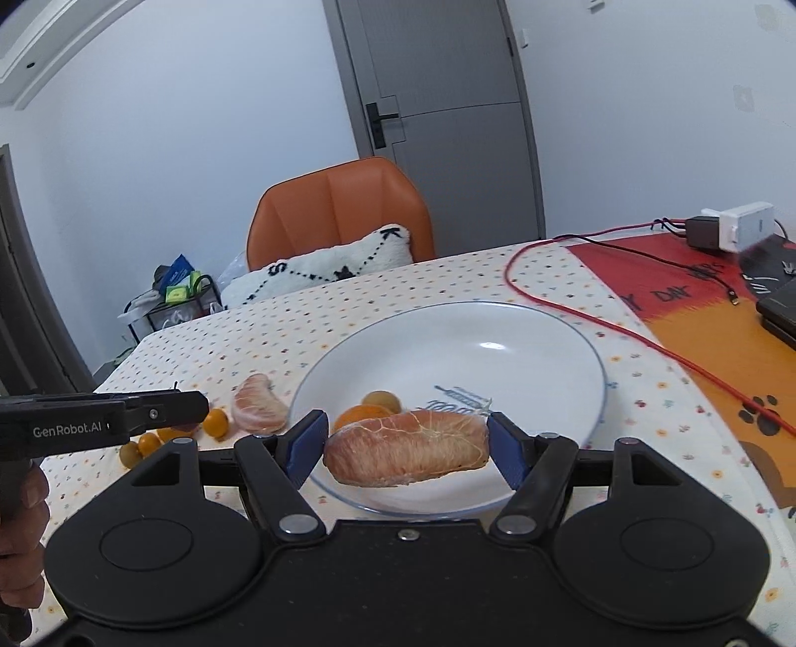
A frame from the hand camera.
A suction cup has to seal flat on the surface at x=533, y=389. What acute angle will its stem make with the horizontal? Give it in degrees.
72
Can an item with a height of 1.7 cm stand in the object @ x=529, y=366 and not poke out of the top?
Yes.
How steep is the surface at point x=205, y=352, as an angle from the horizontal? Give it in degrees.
0
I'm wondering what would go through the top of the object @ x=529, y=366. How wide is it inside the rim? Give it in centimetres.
19.5
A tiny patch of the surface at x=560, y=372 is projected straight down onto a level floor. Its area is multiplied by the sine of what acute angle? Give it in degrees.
51
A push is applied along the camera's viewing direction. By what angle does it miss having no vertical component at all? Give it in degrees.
27
